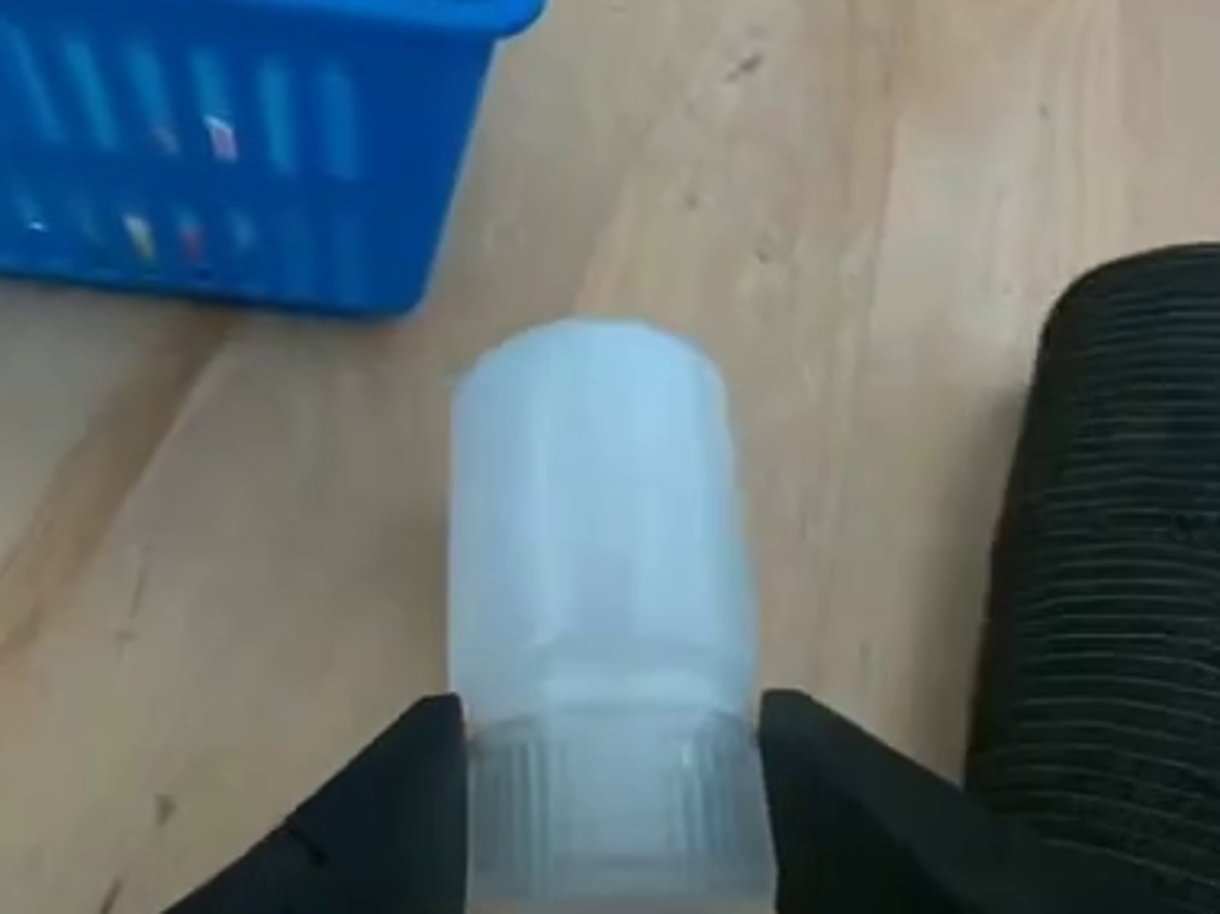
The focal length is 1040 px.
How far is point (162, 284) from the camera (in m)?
0.149
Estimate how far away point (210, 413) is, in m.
0.146
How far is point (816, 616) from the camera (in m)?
0.140
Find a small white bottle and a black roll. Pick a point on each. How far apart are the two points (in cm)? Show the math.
Small white bottle: pixel (619, 841), depth: about 9.5 cm
Black roll: pixel (1215, 696), depth: about 10.4 cm
Gap across the image: about 6.2 cm
Depth gap = 10.4 - 9.5 = 0.9 cm
Distance = sqrt(gap across the image^2 + depth gap^2) = sqrt(6.2^2 + 0.9^2) = 6.3 cm
